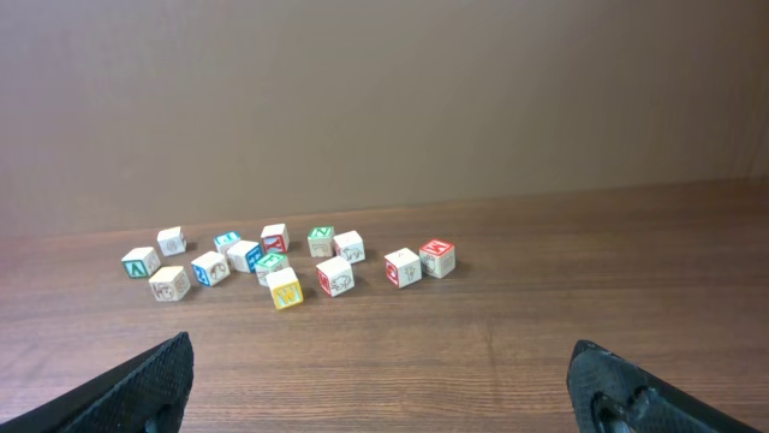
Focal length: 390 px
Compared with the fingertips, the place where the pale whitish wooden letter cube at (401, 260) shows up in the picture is higher.
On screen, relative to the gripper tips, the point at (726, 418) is lower.
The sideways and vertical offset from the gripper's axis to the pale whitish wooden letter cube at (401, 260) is 21 mm right and 154 mm down.
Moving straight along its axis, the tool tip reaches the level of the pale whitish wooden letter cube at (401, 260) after 303 mm.
